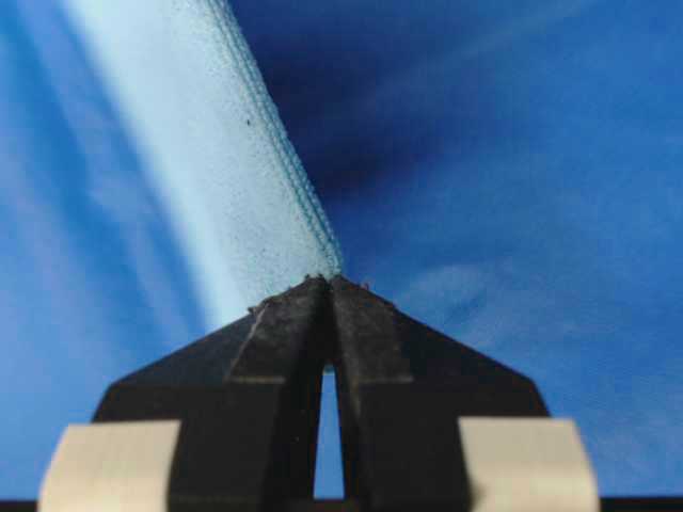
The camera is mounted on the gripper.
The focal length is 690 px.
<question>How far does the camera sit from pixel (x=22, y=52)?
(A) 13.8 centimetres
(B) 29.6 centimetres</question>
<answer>(B) 29.6 centimetres</answer>
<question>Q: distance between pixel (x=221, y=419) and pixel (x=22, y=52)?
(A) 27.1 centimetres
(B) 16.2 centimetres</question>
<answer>(A) 27.1 centimetres</answer>
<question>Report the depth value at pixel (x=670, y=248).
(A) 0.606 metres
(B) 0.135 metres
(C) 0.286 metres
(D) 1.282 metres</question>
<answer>(C) 0.286 metres</answer>
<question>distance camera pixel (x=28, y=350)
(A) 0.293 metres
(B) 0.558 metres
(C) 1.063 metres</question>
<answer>(A) 0.293 metres</answer>
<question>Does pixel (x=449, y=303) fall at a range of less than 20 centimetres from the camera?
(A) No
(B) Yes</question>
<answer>(A) No</answer>
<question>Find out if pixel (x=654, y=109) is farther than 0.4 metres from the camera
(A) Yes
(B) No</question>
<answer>(B) No</answer>
